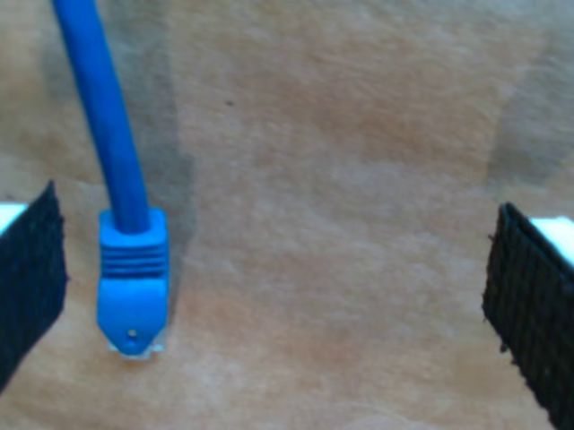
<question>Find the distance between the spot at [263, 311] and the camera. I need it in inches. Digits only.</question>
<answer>4.8</answer>
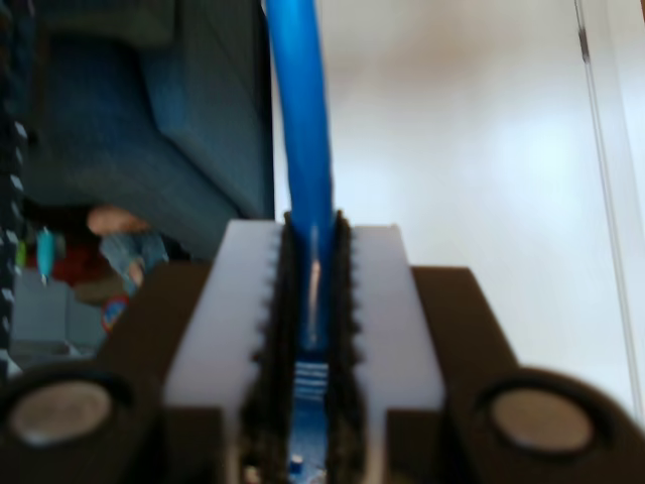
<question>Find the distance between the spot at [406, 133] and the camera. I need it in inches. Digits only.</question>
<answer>72.2</answer>
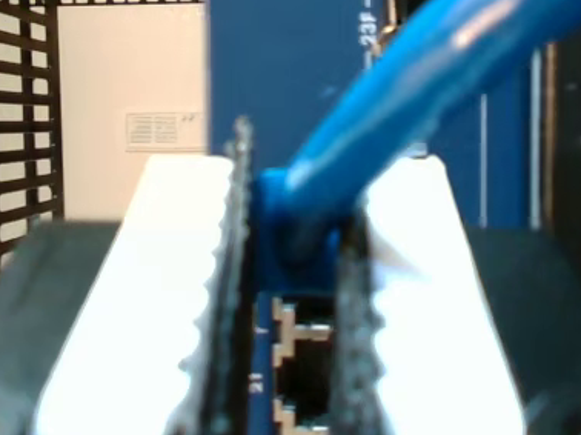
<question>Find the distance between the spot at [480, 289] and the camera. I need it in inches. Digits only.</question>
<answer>3.3</answer>
